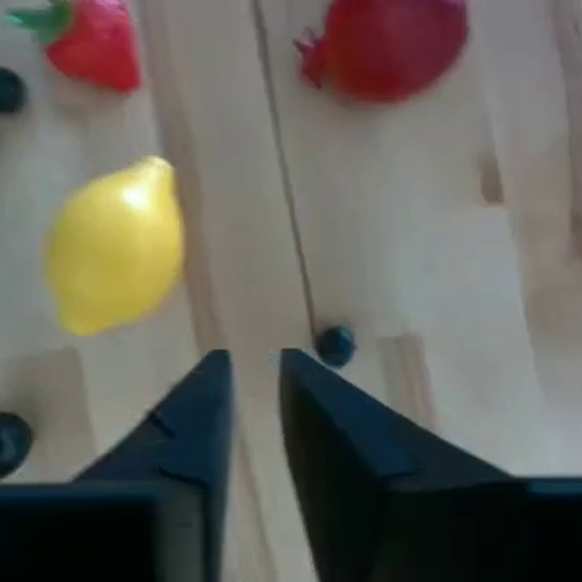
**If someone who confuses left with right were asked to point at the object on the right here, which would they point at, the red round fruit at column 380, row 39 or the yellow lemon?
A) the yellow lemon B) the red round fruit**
A

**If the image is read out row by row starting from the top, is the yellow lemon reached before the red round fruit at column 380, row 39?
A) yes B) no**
B

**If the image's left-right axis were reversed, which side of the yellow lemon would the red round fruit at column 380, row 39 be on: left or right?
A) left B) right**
A

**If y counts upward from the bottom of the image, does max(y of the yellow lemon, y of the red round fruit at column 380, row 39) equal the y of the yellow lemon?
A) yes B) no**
B

